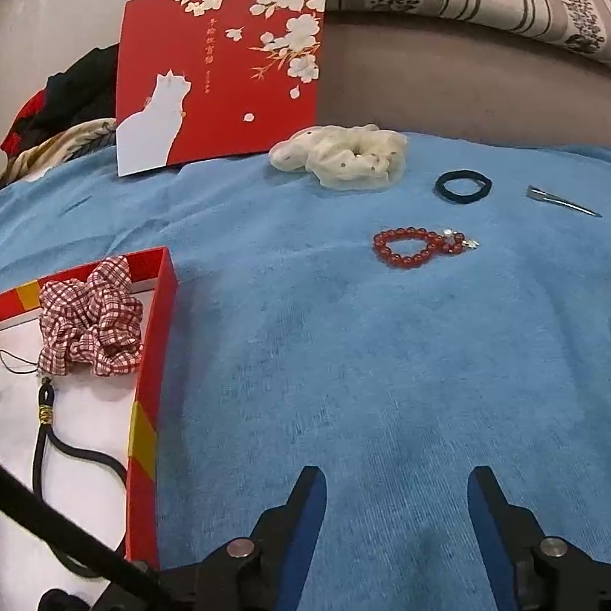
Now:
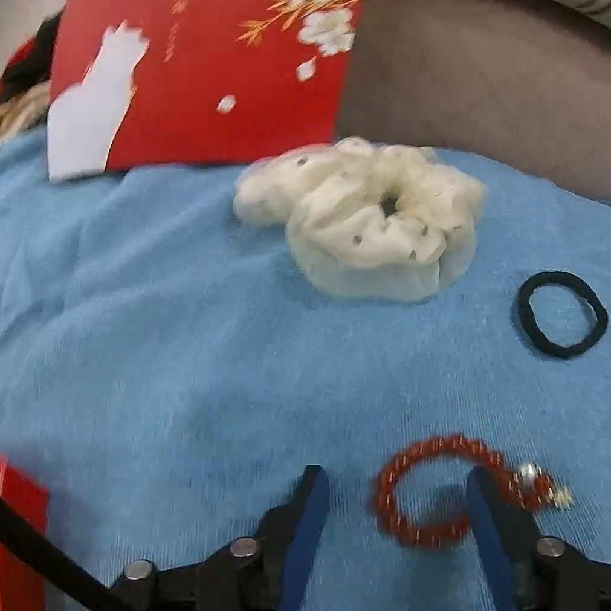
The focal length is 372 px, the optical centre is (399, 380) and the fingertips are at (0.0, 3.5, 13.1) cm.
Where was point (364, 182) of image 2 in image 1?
[342, 140]
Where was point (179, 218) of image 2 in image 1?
[233, 178]
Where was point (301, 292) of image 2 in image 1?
[317, 191]
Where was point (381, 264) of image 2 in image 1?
[356, 176]
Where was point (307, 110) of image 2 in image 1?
[298, 117]
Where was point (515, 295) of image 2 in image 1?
[434, 183]
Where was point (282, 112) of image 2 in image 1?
[283, 119]
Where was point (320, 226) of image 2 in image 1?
[323, 159]
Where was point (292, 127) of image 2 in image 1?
[292, 128]
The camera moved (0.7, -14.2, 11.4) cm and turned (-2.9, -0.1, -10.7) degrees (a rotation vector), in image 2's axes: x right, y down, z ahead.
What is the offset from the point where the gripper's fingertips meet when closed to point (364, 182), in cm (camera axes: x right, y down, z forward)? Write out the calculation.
In image 1: (342, 140)
Lens distortion: too large to triangulate
Depth by eye ≈ 15.0 cm
Right of the camera ≈ -1.5 cm
Down from the camera ≈ -8.9 cm
Offset = (right, down, depth) − fingertips = (-1.5, -8.9, 15.0) − (0.0, 3.5, 13.1) = (-1.5, -12.4, 1.9) cm
Would the fingertips close on that exact spot? no
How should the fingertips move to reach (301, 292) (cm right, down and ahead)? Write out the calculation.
In image 1: (317, 191)
Lens distortion: too large to triangulate
Depth by eye ≈ 15.3 cm
Right of the camera ≈ -4.2 cm
Down from the camera ≈ -3.8 cm
Offset = (right, down, depth) − fingertips = (-4.2, -3.8, 15.3) − (0.0, 3.5, 13.1) = (-4.2, -7.3, 2.2) cm
Would the fingertips close on that exact spot? no
